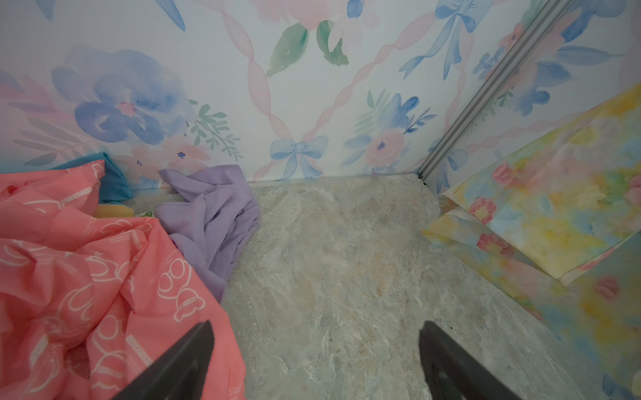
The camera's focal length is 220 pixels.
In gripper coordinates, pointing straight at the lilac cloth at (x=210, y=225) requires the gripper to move down.
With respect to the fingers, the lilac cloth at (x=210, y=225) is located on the left.
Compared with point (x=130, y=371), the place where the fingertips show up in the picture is higher.
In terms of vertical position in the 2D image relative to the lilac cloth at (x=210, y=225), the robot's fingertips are further down.
